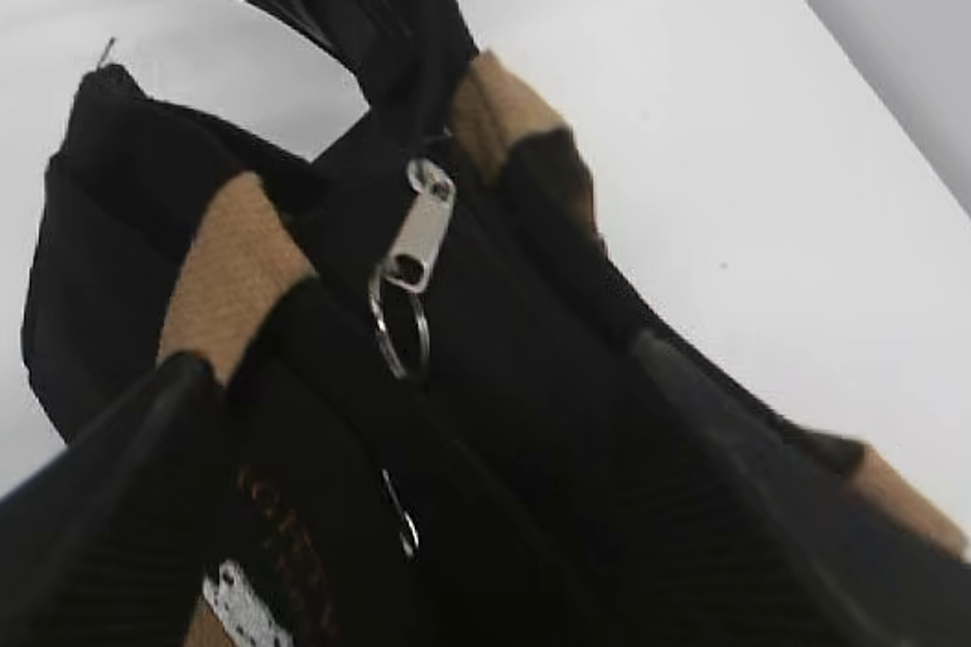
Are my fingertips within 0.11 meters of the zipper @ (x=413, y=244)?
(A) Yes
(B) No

(A)

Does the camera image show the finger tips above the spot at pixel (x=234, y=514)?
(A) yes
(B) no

(A)

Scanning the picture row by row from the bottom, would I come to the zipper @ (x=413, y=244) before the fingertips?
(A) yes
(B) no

(B)

